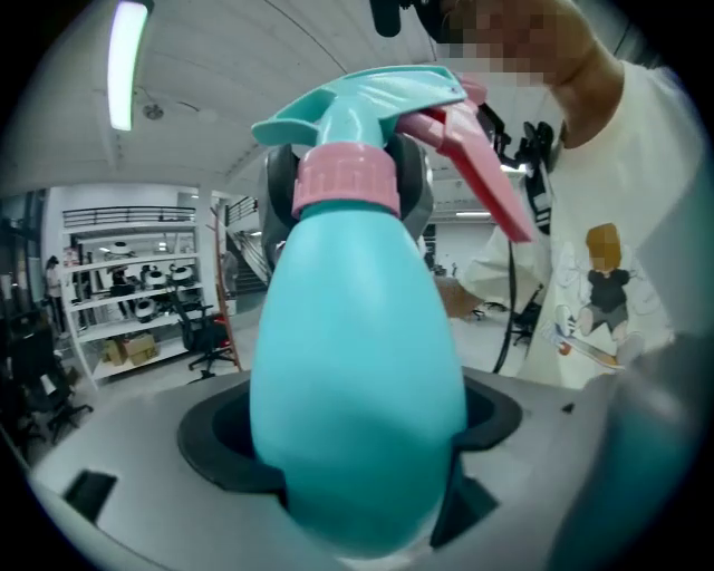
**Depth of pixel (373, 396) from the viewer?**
about 81mm

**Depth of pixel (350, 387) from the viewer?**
about 82mm

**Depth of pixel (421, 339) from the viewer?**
about 89mm

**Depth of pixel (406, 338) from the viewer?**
about 88mm

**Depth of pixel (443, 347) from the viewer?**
about 91mm

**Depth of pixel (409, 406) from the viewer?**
about 81mm

